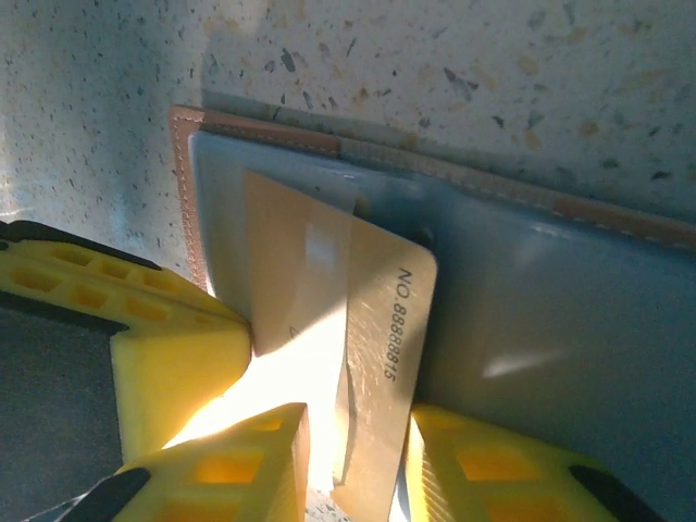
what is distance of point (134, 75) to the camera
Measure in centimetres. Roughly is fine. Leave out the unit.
13
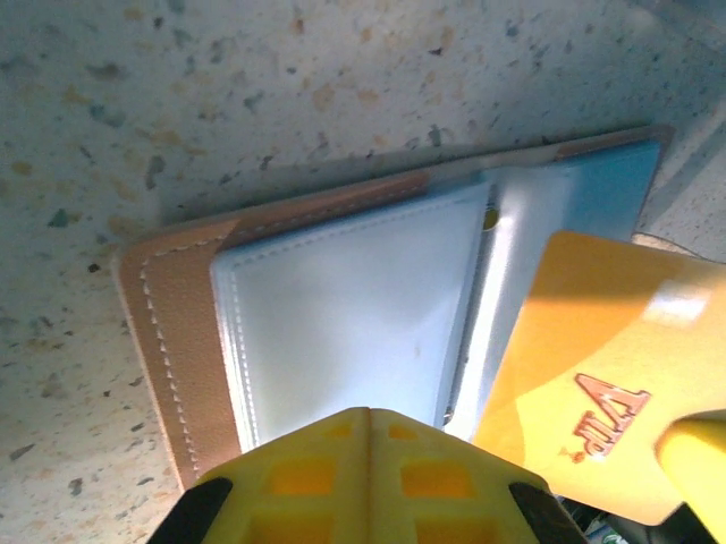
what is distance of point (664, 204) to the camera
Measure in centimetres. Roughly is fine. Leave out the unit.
18
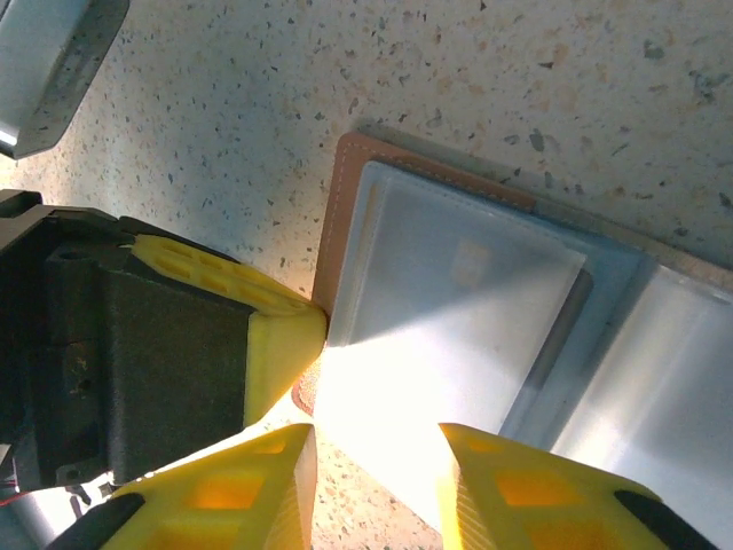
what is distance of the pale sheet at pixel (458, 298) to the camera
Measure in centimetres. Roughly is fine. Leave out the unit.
11
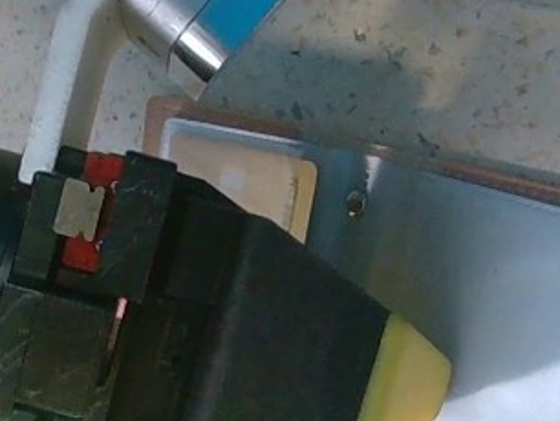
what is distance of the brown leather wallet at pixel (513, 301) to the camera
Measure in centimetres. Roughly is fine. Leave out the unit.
16
